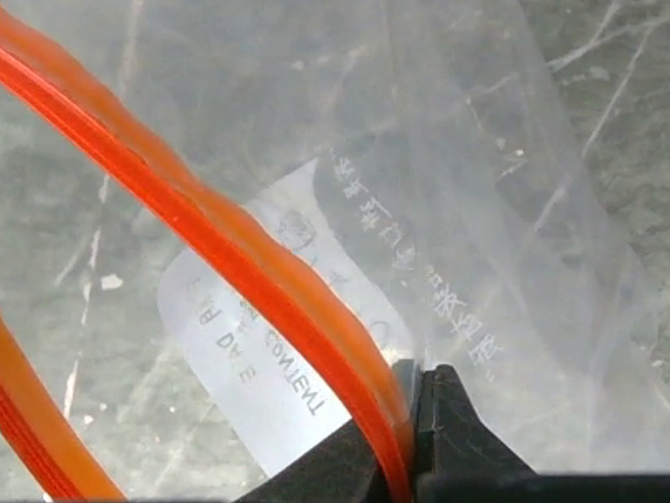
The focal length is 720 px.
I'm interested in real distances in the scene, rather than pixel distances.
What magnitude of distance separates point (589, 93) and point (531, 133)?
0.032m

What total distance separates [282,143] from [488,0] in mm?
109

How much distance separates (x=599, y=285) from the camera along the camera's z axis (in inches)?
12.26

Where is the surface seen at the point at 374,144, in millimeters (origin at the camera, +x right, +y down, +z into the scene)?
(18, -46, 316)

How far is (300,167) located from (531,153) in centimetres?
10.2

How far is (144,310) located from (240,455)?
2.97 inches

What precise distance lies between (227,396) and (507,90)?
0.181 metres

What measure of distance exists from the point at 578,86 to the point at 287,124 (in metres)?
0.129

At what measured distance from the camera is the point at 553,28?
31.0cm

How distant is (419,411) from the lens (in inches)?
4.41

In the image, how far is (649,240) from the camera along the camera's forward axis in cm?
31.0

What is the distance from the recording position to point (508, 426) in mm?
314

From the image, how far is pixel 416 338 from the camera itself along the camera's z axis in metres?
0.316

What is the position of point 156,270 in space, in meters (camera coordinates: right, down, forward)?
(-0.074, 0.009, 0.322)

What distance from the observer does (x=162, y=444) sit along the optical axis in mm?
323

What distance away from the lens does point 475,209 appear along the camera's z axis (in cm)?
31.4

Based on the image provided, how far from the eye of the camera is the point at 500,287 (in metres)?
0.314

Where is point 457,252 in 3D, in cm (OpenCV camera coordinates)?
(5.5, 0.0, 31.5)
